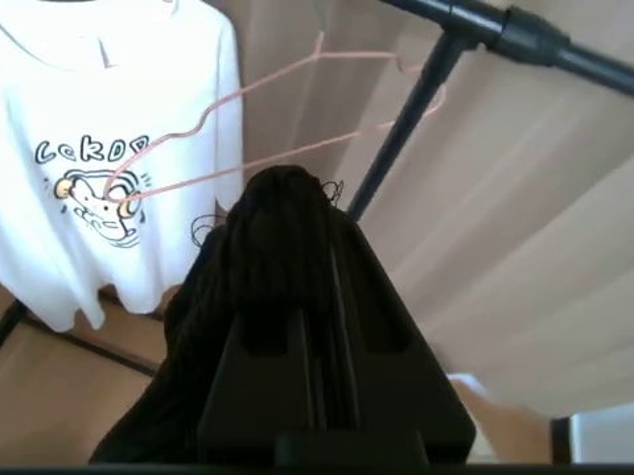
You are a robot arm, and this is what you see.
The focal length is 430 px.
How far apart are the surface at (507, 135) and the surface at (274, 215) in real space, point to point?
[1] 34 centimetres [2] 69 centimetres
2
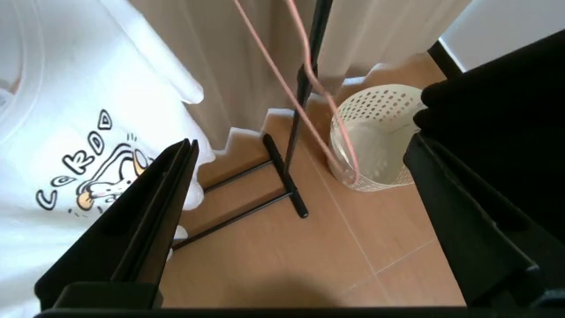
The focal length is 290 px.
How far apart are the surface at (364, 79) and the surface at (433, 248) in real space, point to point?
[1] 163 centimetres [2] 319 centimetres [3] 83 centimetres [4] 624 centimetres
3
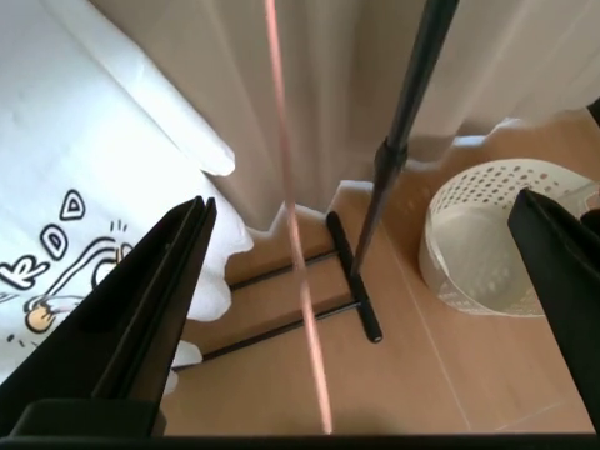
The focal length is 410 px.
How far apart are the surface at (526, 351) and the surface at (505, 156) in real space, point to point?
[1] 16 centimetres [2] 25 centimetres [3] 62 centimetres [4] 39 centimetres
3
